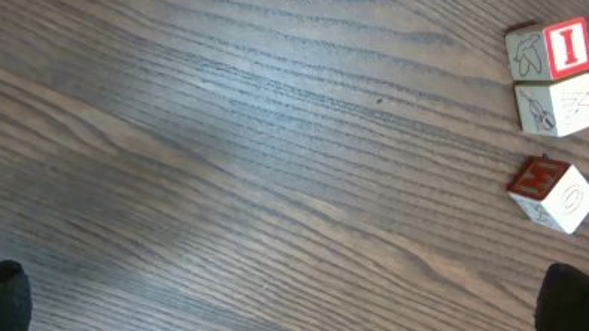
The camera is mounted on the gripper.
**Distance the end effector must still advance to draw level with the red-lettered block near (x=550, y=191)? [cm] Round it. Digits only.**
16

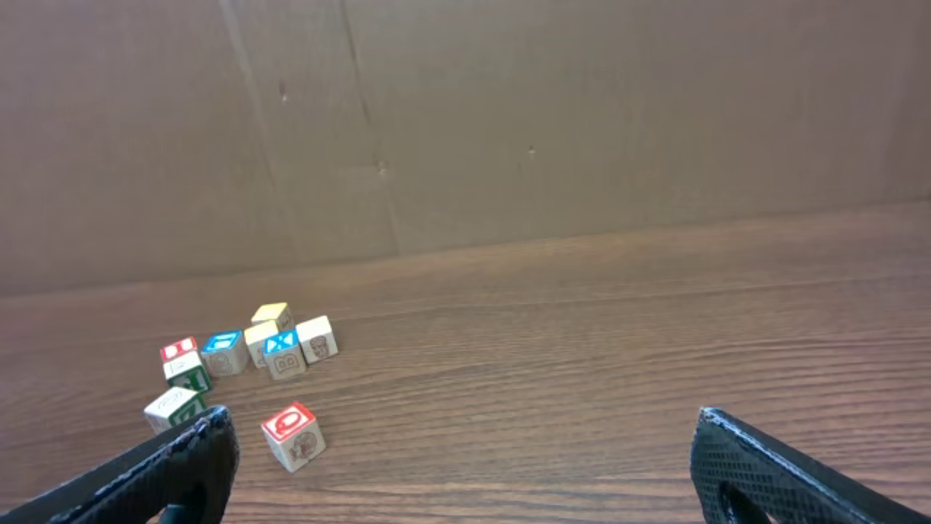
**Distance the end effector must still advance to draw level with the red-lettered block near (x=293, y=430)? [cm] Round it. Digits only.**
18

